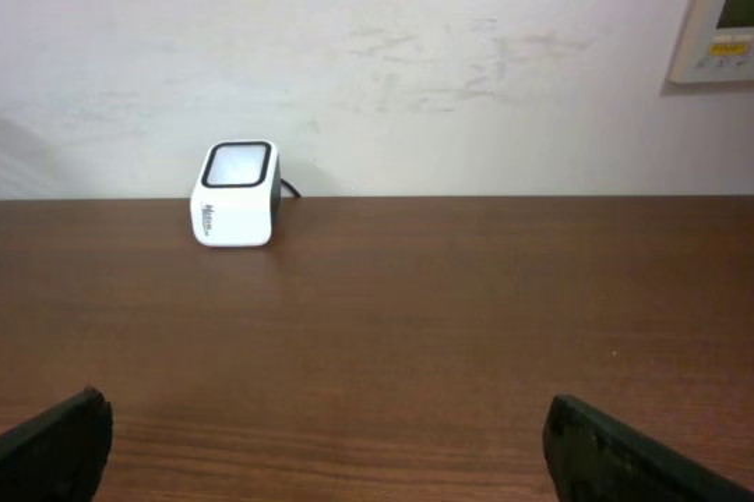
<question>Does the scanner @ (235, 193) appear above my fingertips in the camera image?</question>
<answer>yes</answer>
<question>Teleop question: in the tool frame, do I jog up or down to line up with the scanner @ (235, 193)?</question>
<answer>down</answer>
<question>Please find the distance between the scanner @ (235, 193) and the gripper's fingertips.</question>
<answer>0.424 meters</answer>
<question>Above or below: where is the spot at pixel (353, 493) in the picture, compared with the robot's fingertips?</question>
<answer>below</answer>
